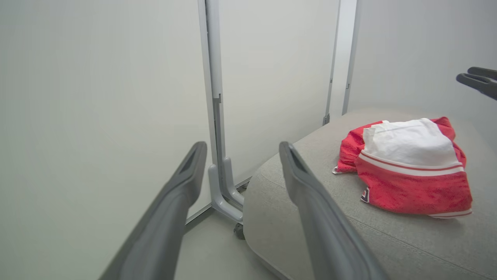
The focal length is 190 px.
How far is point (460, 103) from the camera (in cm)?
97.1
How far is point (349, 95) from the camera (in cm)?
142.9
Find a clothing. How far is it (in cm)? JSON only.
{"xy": [407, 175], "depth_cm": 30.5}
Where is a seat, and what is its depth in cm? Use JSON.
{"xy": [388, 240], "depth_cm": 29.6}
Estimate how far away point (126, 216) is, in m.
0.520
